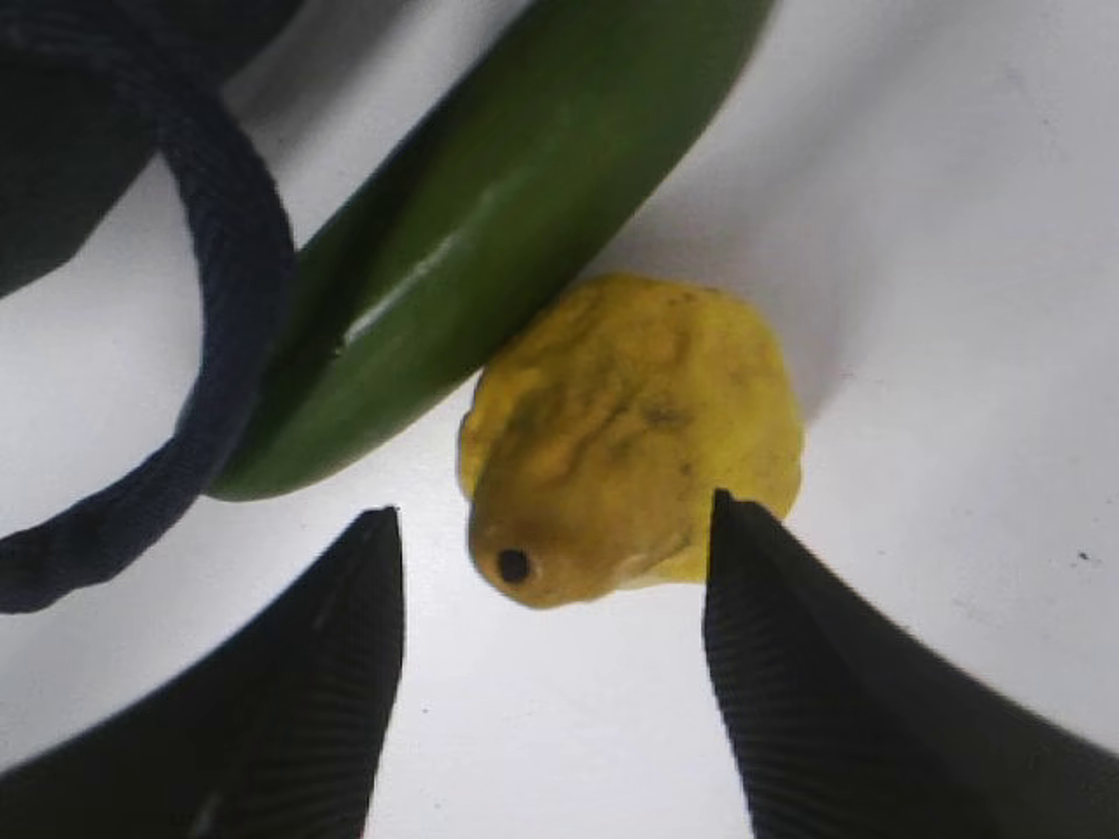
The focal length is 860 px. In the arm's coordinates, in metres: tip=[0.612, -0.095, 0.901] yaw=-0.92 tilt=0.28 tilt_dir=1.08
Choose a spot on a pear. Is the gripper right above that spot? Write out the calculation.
Pear: pixel (640, 439)
Going straight down, the gripper lands at: (566, 522)
Gap right in the image ≈ 0.011 m
Gap up in the image ≈ 0.012 m
Image right, in the arm's axes = (cos(yaw), sin(yaw)) = (cos(-0.92), sin(-0.92)) = (0.606, -0.796)
Image up, in the arm's axes = (-sin(yaw), cos(yaw)) = (0.796, 0.606)
Move = gap right × image right + gap up × image up = 0.011 × (0.606, -0.796) + 0.012 × (0.796, 0.606) = (0.016, -0.001) m
Goal = tip + move = (0.612, -0.095) + (0.016, -0.001) = (0.628, -0.096) m
Distance to move = √(0.016² + (-0.001)²) = 0.016 m
Lined up (within 0.02 m)? 0.016 < 0.02, so yes
